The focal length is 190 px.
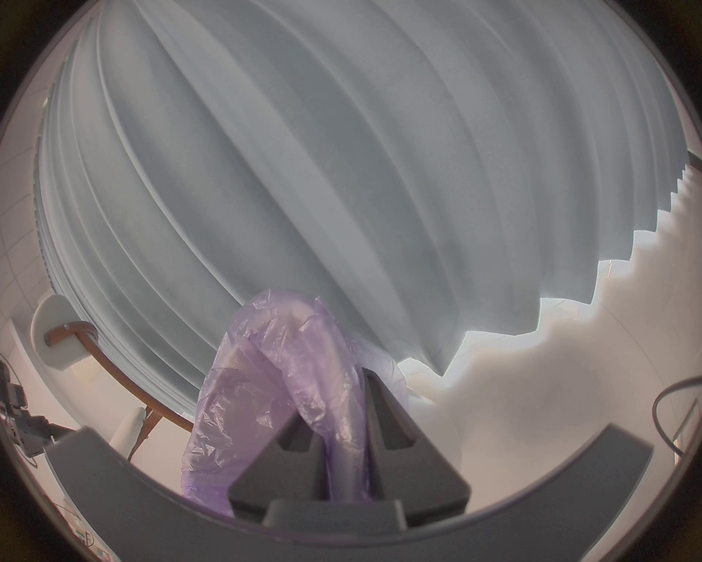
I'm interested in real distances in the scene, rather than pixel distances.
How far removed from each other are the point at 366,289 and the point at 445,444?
0.350 m

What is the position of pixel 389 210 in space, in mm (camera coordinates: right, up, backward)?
(49, 89, -227)

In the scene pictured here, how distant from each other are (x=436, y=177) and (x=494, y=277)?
201 mm

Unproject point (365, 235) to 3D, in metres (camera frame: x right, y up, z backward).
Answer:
(0.017, 0.052, -0.210)

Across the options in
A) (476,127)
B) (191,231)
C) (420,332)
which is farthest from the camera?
(420,332)

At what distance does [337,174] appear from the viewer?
185 mm

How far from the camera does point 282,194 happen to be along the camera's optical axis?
265 mm

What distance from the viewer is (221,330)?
36.1cm

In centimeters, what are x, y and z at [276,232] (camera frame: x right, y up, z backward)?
(-11.9, 8.0, -28.9)

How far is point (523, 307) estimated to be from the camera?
0.283 metres

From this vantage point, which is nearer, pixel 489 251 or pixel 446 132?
pixel 446 132

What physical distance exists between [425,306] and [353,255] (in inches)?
5.34

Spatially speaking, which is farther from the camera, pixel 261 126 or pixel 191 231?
pixel 191 231

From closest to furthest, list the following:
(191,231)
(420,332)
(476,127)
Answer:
(476,127), (191,231), (420,332)

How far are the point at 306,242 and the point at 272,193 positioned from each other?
0.098m

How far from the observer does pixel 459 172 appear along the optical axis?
202 millimetres

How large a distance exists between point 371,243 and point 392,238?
3.5 cm

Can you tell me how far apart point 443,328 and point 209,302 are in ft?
1.581

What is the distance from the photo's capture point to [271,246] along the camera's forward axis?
0.288 metres

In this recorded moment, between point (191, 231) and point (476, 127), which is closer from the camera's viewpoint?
point (476, 127)

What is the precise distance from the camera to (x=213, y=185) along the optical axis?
0.764 feet

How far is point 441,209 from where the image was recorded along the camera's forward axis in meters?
0.253

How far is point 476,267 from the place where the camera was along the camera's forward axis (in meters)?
0.290
